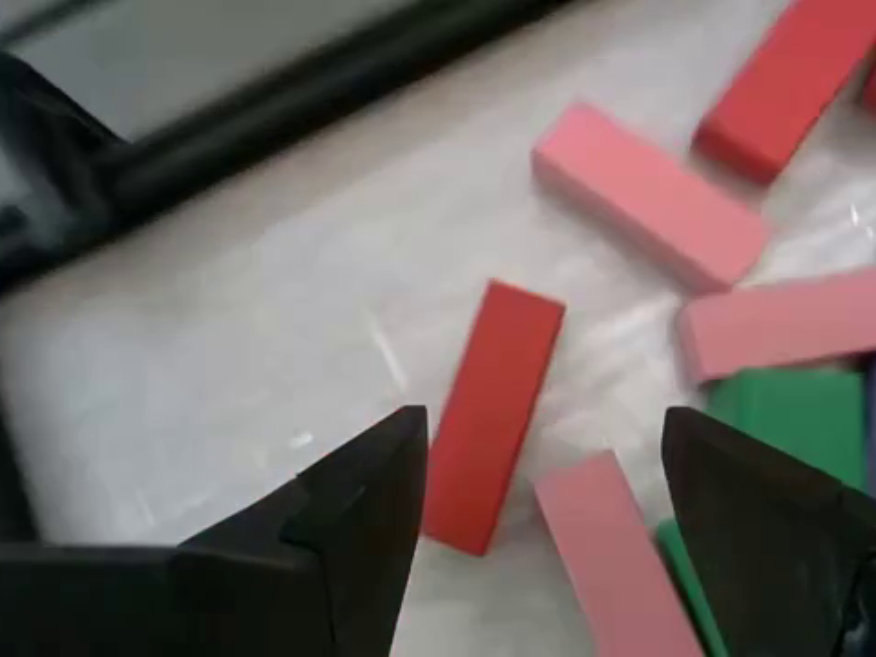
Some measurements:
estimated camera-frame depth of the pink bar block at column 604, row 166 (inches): 7
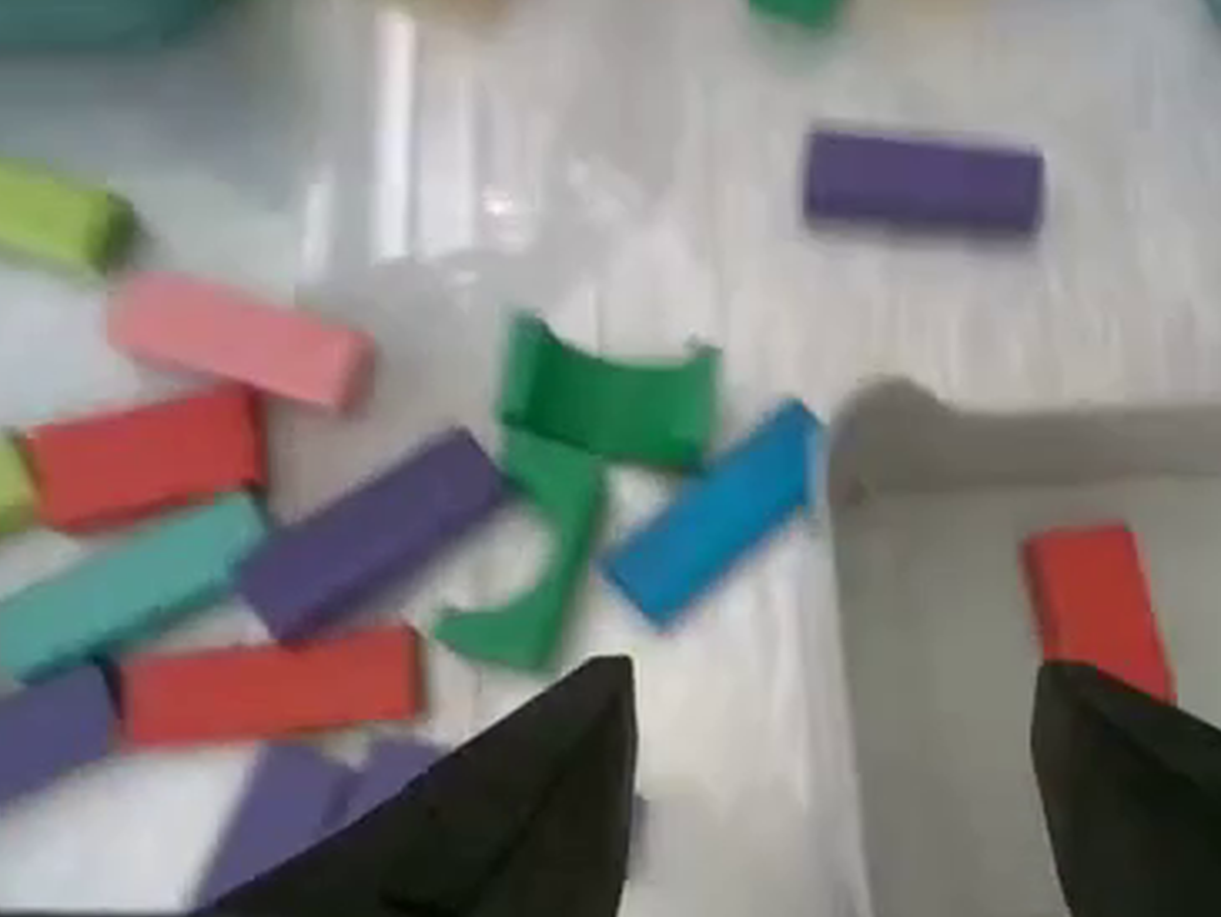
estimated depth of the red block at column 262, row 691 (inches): 11
